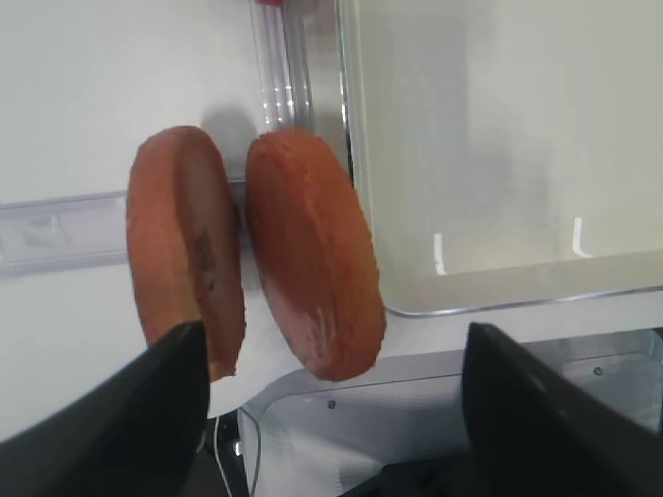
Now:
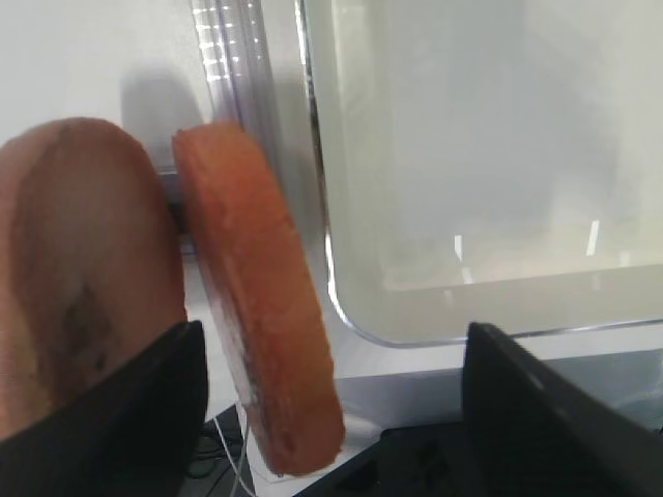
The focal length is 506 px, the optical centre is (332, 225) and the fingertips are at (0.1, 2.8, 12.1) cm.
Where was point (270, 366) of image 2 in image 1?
[338, 267]
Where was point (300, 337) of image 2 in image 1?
[358, 249]
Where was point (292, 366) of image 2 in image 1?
[352, 268]
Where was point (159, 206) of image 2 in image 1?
[229, 201]
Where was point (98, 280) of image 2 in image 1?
[209, 230]
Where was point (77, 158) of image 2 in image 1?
[195, 149]
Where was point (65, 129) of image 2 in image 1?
[188, 130]
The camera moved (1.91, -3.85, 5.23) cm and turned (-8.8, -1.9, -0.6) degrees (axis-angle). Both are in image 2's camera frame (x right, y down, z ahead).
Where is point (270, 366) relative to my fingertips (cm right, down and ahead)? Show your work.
Match in image 1: (338, 267)
Lens distortion: small
With the camera's turn undone = (338, 267) rotated by (8.8, 1.9, 0.6) degrees = (355, 189)
Shift in y = 189 - 366 = -177 px
Pixels from centre = 189 - 225 = -36 px
Depth = (focal length * move down - pixels from centre * move ahead) / shift = (506 * (-3.85) - (-36) * 5.23) / (-177) = (-1948.1 - (-188.28)) / (-177) = -1759.82 / (-177) = 9.9 cm
Right of the camera = (x - centre x) * depth / focal length = (270 - 332) * 9.9 / 506 = -1.2 cm
Down from the camera = (y - centre y) * depth / focal length = (366 - 225) * 9.9 / 506 = 2.8 cm
Offset = (right, down, depth) - fingertips = (-1.2, 2.8, 9.9) - (0.1, 2.8, 12.1) = (-1.3, 0.0, -2.2) cm
Would the fingertips close on that exact spot? yes
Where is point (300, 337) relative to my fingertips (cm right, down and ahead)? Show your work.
Match in image 1: (358, 249)
Lens distortion: small
With the camera's turn undone = (358, 249) rotated by (8.8, 1.9, 0.6) degrees = (375, 171)
Shift in y = 171 - 337 = -166 px
Pixels from centre = 171 - 225 = -54 px
Depth = (focal length * move down - pixels from centre * move ahead) / shift = (506 * (-3.85) - (-54) * 5.23) / (-166) = (-1948.1 - (-282.42)) / (-166) = -1665.68 / (-166) = 10.0 cm
Right of the camera = (x - centre x) * depth / focal length = (300 - 332) * 10.0 / 506 = -0.6 cm
Down from the camera = (y - centre y) * depth / focal length = (337 - 225) * 10.0 / 506 = 2.2 cm
Offset = (right, down, depth) - fingertips = (-0.6, 2.2, 10.0) - (0.1, 2.8, 12.1) = (-0.7, -0.6, -2.1) cm
Would the fingertips close on that exact spot? maybe
